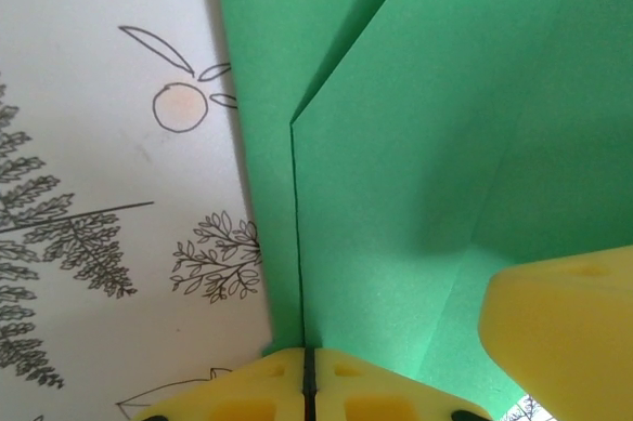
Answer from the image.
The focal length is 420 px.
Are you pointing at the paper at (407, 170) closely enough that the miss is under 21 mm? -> No
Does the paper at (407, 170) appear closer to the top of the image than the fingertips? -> Yes
